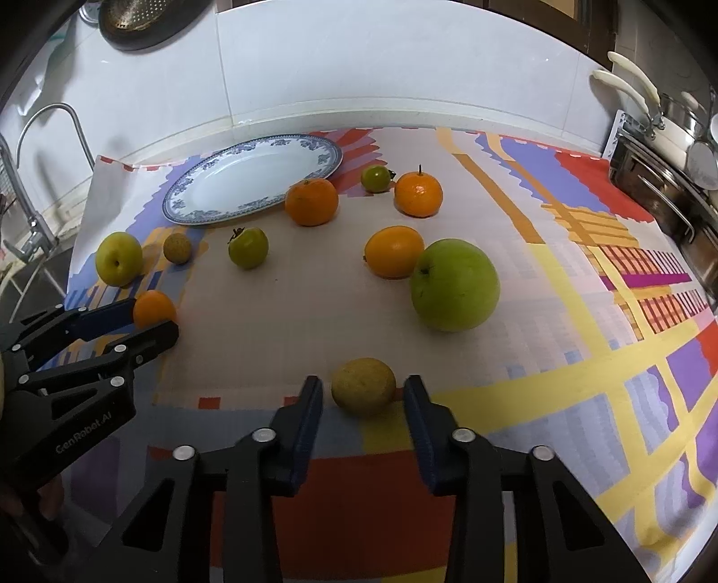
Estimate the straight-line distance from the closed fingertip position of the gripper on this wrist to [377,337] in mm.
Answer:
29

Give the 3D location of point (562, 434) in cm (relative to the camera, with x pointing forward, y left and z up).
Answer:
(10.8, -10.7, -6.8)

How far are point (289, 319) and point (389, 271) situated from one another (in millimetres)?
65

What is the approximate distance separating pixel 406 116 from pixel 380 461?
41.6 cm

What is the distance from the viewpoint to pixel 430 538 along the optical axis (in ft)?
0.28

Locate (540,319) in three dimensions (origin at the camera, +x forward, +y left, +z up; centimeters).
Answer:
(15.4, -11.6, -0.7)

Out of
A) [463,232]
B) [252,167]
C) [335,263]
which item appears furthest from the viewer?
[252,167]

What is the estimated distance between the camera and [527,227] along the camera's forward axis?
216 mm

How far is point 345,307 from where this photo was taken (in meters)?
0.16

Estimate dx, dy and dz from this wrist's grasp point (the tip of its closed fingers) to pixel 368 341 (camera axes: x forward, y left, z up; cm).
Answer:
(1.8, -0.2, 1.9)

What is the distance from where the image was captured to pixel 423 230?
20.6 centimetres

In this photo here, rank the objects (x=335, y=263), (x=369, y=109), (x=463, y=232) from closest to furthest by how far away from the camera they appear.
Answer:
1. (x=335, y=263)
2. (x=463, y=232)
3. (x=369, y=109)

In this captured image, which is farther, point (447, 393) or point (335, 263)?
point (335, 263)

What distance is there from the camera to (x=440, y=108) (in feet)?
1.07

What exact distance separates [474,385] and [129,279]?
26.5 cm

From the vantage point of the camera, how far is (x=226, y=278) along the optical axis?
17.7 centimetres

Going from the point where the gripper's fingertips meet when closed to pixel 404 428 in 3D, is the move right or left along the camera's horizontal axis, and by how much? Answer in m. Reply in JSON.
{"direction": "right", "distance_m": 0.018}

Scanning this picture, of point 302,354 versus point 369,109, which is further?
point 369,109

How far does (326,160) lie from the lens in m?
0.27

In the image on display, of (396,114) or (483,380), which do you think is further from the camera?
(396,114)

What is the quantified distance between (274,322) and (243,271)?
0.06 m

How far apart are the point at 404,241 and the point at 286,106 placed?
1.068 ft

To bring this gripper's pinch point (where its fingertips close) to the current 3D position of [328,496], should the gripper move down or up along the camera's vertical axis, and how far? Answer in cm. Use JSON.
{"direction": "down", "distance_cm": 4.5}

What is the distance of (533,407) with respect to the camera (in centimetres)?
12.0

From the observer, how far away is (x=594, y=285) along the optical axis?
0.569ft

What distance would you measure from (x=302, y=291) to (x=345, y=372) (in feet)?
0.24

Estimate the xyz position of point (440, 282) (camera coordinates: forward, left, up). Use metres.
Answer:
(0.124, -0.036, 0.012)
